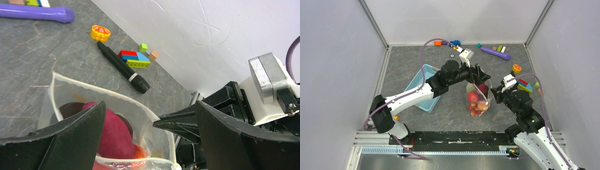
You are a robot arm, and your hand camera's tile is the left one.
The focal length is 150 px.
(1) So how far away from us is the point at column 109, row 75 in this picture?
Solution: 0.503 metres.
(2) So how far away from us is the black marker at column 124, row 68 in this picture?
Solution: 0.510 metres.
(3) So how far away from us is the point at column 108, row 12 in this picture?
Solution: 0.643 metres.
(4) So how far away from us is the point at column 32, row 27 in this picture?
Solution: 0.436 metres.
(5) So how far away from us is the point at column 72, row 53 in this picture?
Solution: 0.467 metres.
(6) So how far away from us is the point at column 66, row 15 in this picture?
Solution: 0.472 metres.
